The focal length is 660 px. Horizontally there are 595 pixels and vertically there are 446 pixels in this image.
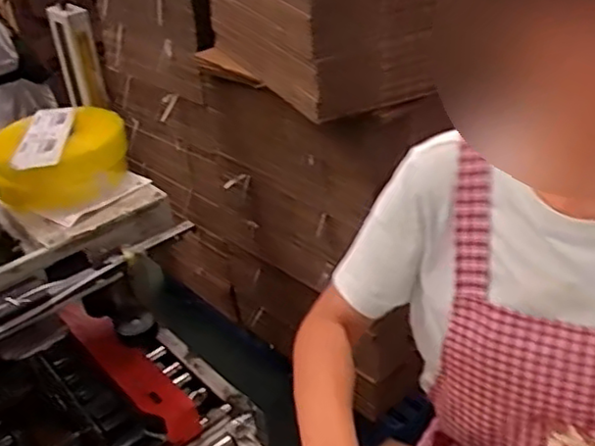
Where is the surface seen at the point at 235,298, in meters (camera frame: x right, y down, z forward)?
(-0.202, 0.246, 2.146)

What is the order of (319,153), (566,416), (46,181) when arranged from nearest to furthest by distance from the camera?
(566,416) < (46,181) < (319,153)

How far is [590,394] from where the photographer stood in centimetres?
64.9

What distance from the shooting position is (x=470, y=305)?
70.1 centimetres

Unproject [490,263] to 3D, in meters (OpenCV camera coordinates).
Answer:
(0.196, 0.041, 0.687)

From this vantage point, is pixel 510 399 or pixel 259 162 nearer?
pixel 510 399

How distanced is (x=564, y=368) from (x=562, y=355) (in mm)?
13

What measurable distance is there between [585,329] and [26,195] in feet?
3.180

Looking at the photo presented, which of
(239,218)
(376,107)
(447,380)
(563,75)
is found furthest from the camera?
(239,218)

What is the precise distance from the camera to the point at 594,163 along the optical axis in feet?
1.978

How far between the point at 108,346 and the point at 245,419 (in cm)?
32.6

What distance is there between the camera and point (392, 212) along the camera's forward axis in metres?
0.737

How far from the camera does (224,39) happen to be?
183.5 cm

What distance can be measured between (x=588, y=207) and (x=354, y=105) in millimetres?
741

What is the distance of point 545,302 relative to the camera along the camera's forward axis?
0.654 m

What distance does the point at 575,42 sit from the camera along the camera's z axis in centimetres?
54.5

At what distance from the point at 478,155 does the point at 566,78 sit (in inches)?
5.43

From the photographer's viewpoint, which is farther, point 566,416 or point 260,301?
point 260,301

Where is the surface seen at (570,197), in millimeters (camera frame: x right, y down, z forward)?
(251, -23, 626)

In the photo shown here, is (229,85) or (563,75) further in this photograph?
(229,85)

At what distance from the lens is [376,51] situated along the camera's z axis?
126.9 cm

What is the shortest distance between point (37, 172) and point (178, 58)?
831mm

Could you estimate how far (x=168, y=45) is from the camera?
1901 mm
